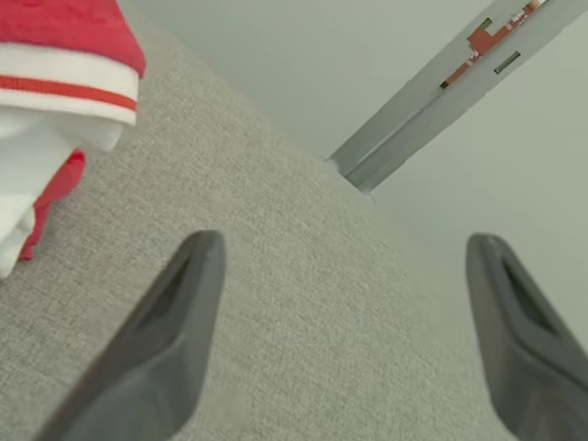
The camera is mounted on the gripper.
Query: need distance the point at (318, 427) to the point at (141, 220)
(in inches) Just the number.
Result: 4.9
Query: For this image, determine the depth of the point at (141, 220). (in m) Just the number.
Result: 0.281
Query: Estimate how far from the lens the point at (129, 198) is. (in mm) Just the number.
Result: 285
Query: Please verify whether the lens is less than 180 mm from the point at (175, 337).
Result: yes
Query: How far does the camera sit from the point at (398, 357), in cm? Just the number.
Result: 35.1
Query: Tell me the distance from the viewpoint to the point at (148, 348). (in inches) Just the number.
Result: 3.1
